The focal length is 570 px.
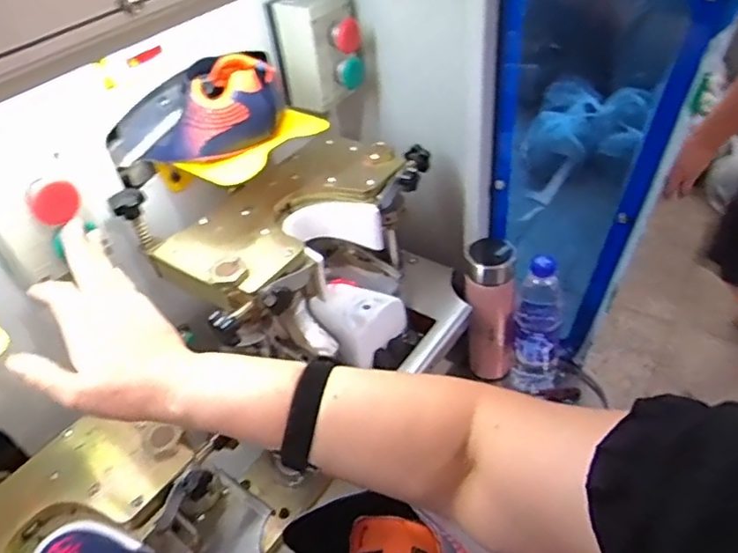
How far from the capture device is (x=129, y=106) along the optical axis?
0.567 m

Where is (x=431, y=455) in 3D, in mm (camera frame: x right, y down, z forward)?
(41, 117, 375)

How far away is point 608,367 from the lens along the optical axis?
71.43 inches

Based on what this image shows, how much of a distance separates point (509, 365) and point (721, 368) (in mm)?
1263

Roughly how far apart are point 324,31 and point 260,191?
198mm

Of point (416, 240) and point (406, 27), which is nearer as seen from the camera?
point (406, 27)

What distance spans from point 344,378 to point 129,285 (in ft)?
0.672

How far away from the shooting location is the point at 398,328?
2.332ft

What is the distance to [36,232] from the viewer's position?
0.471 meters

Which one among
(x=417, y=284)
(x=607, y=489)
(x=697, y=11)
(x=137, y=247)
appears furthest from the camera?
(x=417, y=284)

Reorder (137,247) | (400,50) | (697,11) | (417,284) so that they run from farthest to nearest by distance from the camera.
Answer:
(417,284)
(400,50)
(137,247)
(697,11)

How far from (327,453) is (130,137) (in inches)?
16.05

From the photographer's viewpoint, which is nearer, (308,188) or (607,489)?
(607,489)

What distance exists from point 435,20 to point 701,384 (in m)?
1.610

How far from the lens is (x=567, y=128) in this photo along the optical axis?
2723 millimetres

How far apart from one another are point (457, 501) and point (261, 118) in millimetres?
400

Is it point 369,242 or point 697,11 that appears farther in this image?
point 369,242

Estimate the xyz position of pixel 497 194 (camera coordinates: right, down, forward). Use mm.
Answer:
(166, -106, 739)

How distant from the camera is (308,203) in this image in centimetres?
65.7

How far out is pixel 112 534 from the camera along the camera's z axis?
19.93 inches

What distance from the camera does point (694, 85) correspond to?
53.2 centimetres

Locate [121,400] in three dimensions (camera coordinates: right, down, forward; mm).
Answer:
(-174, 87, 403)

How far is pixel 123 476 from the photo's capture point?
691mm
